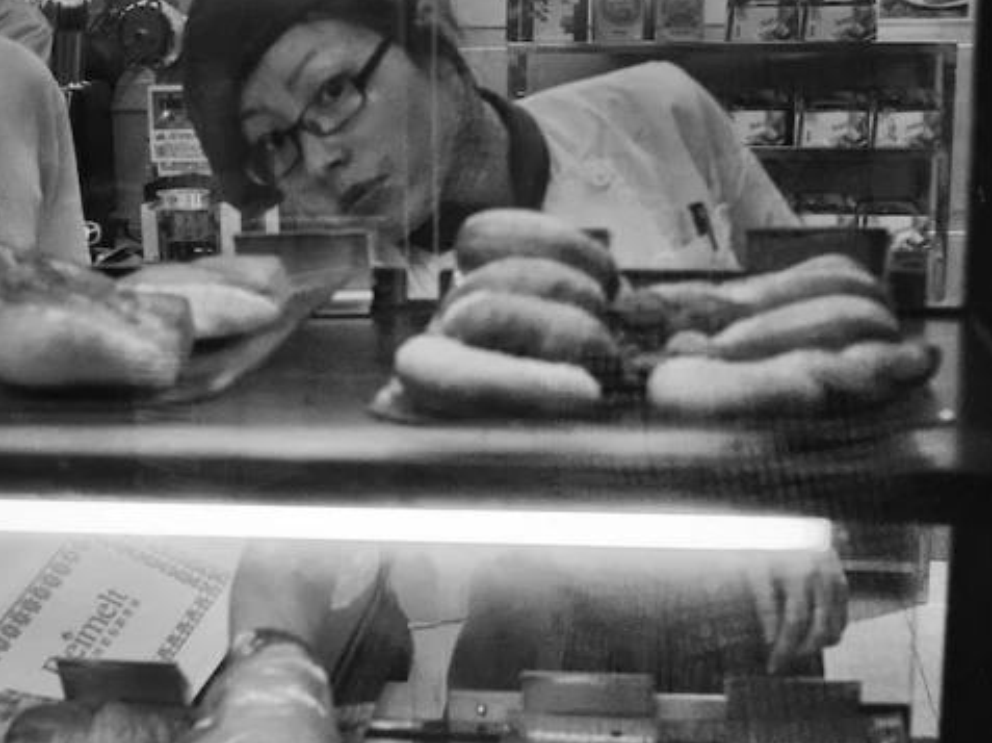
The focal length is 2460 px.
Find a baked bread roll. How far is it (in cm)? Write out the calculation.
Pixel: (791, 381)
Edge pixels: (649, 394), (936, 367)
Span in the image = √((936 - 649)² + (394 - 367)²) = 288 px
Actual span ≈ 16.8 cm
Depth = focal length · actual span / span in the image = 2460 · 16.8 / 288 = 143.5 cm
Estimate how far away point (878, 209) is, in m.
1.52
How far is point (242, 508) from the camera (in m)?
1.44
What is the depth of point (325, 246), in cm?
156.6
